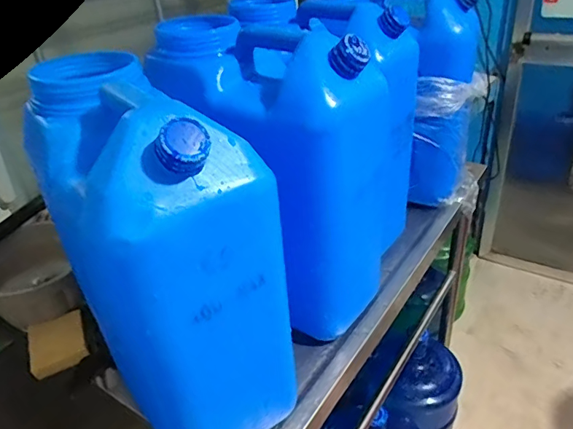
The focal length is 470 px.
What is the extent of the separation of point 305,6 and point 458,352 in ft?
4.183

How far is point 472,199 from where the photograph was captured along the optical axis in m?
0.992

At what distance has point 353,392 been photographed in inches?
49.86

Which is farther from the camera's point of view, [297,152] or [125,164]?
[297,152]

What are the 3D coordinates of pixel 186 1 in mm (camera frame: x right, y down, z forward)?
(-279, -596, 1358)

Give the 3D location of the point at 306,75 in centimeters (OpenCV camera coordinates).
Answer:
(2.2, -15.0, 51.4)

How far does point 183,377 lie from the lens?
0.446 metres

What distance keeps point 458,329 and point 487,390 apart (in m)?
0.318

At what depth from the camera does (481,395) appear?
1.497 meters

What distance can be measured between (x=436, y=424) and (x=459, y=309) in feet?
2.283

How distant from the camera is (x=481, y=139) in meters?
1.760

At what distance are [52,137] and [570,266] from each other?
2.228 m

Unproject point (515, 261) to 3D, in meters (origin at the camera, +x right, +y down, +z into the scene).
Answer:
(1.017, 0.207, 2.038)

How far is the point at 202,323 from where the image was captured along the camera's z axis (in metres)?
0.423

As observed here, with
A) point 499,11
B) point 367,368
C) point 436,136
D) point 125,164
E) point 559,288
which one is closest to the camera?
point 125,164

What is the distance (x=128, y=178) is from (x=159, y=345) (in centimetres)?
15.3

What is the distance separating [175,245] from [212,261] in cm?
4.1

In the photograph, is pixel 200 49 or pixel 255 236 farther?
pixel 200 49

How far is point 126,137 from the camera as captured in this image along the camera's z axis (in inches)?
14.85

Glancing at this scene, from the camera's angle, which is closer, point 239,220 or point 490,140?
point 239,220

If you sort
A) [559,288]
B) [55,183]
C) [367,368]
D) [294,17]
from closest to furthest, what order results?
[55,183] < [294,17] < [367,368] < [559,288]

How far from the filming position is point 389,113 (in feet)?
2.104

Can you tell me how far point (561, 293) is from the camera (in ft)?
6.248
